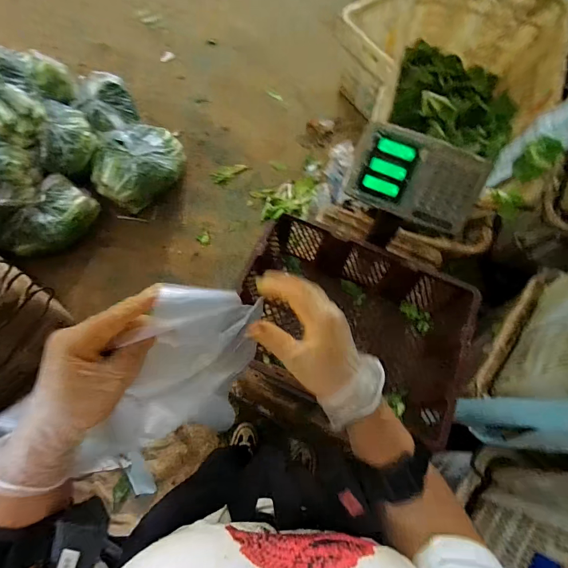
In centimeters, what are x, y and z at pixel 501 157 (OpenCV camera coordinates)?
(70.1, -40.6, 111.0)

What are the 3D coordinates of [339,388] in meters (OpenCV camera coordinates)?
(0.048, 0.092, 0.302)

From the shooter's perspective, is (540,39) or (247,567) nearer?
(247,567)

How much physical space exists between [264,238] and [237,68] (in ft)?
5.151

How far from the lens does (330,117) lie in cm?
171.2

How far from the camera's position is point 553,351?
0.685 m

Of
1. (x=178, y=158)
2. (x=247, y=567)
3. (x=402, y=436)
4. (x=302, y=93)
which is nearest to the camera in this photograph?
(x=247, y=567)

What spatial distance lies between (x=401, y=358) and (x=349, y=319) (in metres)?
0.154

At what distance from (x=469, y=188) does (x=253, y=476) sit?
2.000ft

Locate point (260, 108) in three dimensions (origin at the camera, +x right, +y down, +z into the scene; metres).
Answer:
(-0.122, -0.905, 1.779)

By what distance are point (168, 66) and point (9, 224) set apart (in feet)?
3.834

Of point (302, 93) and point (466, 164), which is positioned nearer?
point (466, 164)

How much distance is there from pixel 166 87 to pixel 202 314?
1.861 m

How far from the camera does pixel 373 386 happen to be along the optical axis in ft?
1.003

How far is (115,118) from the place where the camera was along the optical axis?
1486mm

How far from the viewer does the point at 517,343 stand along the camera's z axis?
85.0cm

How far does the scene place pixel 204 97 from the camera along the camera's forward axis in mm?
1790

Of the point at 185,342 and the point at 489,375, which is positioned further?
the point at 489,375

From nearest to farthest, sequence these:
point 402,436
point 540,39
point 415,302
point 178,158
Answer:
point 402,436
point 415,302
point 540,39
point 178,158

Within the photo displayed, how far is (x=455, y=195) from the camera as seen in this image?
643mm

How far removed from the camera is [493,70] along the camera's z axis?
4.118 ft

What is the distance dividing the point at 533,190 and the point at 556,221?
5.28 inches

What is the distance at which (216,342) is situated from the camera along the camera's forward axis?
0.340 meters
